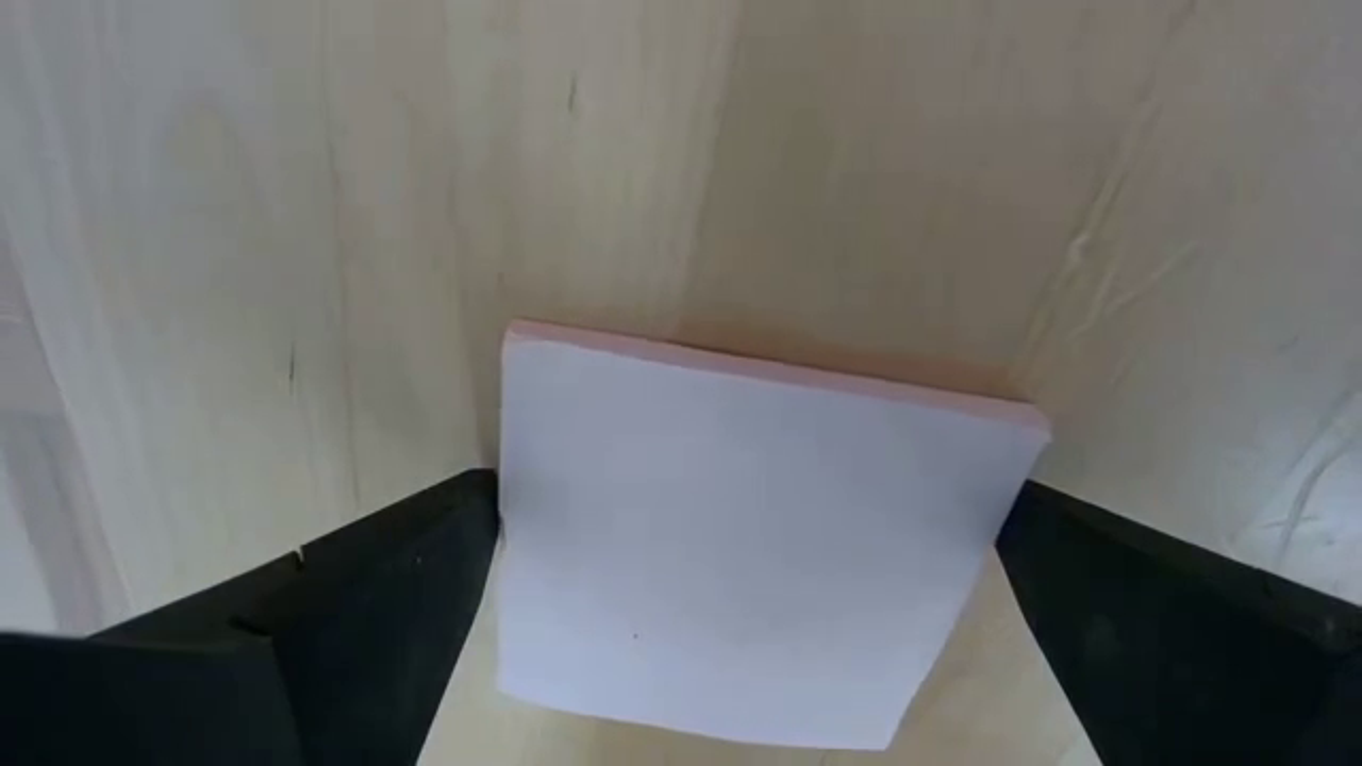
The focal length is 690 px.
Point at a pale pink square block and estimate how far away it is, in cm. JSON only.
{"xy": [745, 543], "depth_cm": 10.5}
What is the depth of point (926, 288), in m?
0.086
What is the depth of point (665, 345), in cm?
9.3
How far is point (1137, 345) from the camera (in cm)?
8.8
